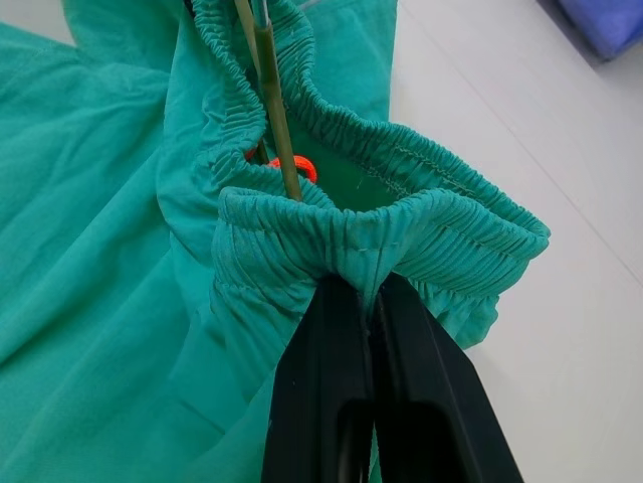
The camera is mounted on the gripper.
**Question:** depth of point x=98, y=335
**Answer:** approximately 0.146m

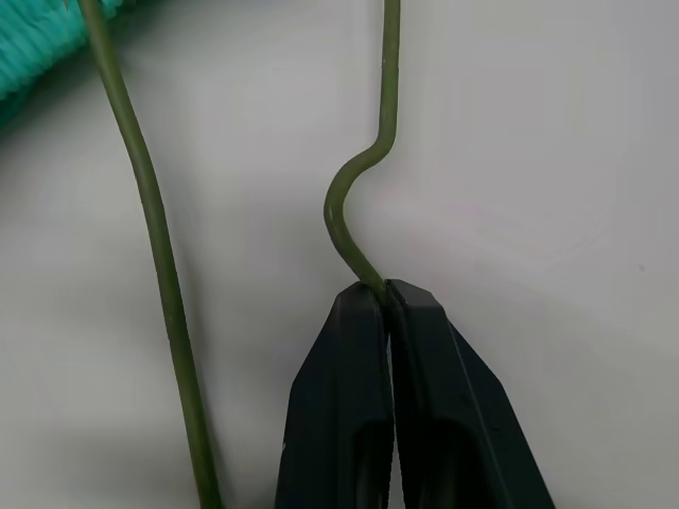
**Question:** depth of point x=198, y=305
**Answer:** approximately 0.096m

